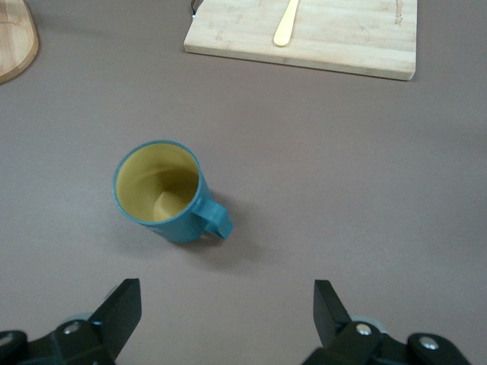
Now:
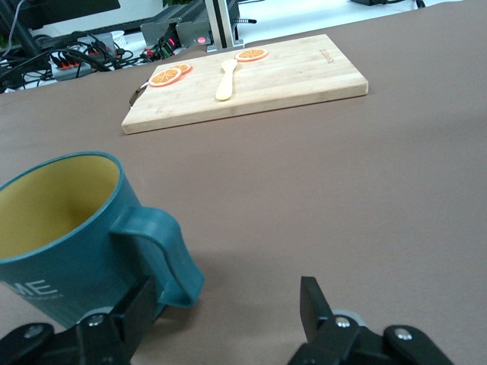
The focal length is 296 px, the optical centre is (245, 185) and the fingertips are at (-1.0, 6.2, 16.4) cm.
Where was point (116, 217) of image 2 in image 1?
[195, 205]
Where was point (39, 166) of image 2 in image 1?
[144, 146]
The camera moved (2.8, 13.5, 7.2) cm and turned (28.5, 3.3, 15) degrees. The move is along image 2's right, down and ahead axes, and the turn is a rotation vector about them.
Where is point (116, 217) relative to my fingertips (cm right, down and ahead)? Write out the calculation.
Match in image 1: (195, 205)
Lens distortion: small
Corrected for the turn = (195, 205) rotated by (-28.5, -3.3, -15) degrees = (196, 391)
Disparity in y = 391 - 217 = 174 px
Pixels from centre = 391 - 185 = 206 px
Depth = (focal length × move down - pixels from centre × move ahead) / disparity = (296 × 13.5 - 206 × 7.2) / 174 = (3996 - 1483.2) / 174 = 2512.8 / 174 = 14.4 cm
Right of the camera = (x - centre x) × depth / focal length = (116 - 245) × 14.4 / 296 = -6.3 cm
Down from the camera = (y - centre y) × depth / focal length = (217 - 185) × 14.4 / 296 = 1.6 cm
From the fingertips = (right, down, depth) - fingertips = (-6.3, 1.6, 14.4) - (-1.0, 6.2, 16.4) = (-5.3, -4.6, -2.0) cm
Would closing now pinch that exact spot? no
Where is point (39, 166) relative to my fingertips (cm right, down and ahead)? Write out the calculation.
Match in image 1: (144, 146)
Lens distortion: small
Corrected for the turn = (144, 146) rotated by (-28.5, -3.3, -15) degrees = (128, 332)
Disparity in y = 332 - 166 = 166 px
Pixels from centre = 332 - 185 = 147 px
Depth = (focal length × move down - pixels from centre × move ahead) / disparity = (296 × 13.5 - 147 × 7.2) / 166 = (3996 - 1058.4) / 166 = 2937.6 / 166 = 17.7 cm
Right of the camera ≈ -12.5 cm
Down from the camera ≈ -1.1 cm
From the fingertips = (right, down, depth) - fingertips = (-12.5, -1.1, 17.7) - (-1.0, 6.2, 16.4) = (-11.5, -7.3, 1.3) cm
Would closing now pinch that exact spot? no
